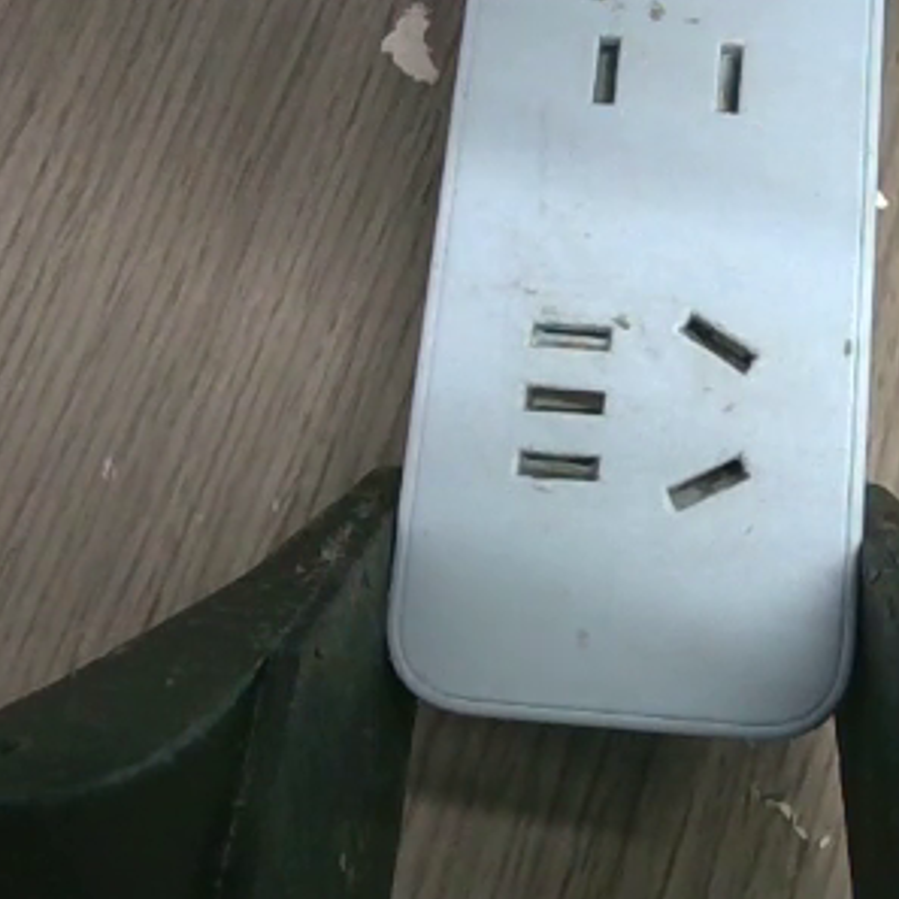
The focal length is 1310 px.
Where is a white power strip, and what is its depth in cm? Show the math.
Position in the image: (637, 416)
Opposite edges: (450, 149), (873, 180)
Apparent size = √((873 - 450)² + (180 - 149)²) = 424 px
True size ≈ 4.3 cm
Distance = focal length · true size / apparent size = 1310 · 4.3 / 424 = 13.3 cm
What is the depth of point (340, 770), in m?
0.104
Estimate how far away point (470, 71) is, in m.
0.134
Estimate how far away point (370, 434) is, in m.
0.154
